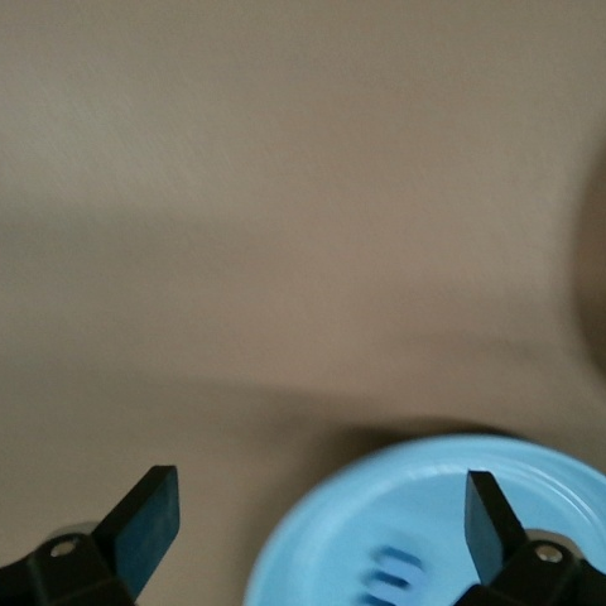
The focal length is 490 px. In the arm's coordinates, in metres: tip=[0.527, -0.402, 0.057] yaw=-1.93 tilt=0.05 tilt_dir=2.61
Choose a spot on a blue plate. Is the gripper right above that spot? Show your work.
Blue plate: at (384, 520)
Where the gripper would land: (332, 425)
Error right in the picture: about 0.024 m
Error up in the picture: about -0.046 m
Picture right, in the arm's axes = (cos(yaw), sin(yaw)) = (cos(-1.93), sin(-1.93)) = (-0.352, -0.936)
Picture up, in the arm's axes = (-sin(yaw), cos(yaw)) = (0.936, -0.352)
Move = error right * picture right + error up * picture up = 0.024 * (-0.352, -0.936) + (-0.046) * (0.936, -0.352) = (-0.052, -0.006) m
Goal = tip + move = (0.527, -0.402) + (-0.052, -0.006) = (0.475, -0.408) m
Length of the move = sqrt((-0.052)^2 + (-0.006)^2) = 0.052 m
Lined up (within 0.02 m)? 0.052 >= 0.02, so no
